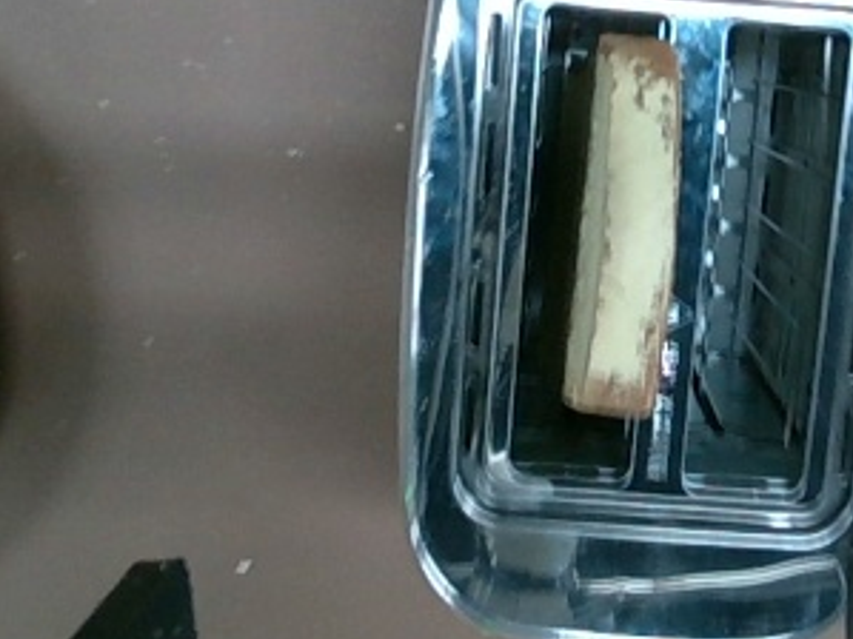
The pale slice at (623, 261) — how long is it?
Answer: Approximately 9.9 centimetres.
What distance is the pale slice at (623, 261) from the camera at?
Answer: Approximately 27.4 centimetres.
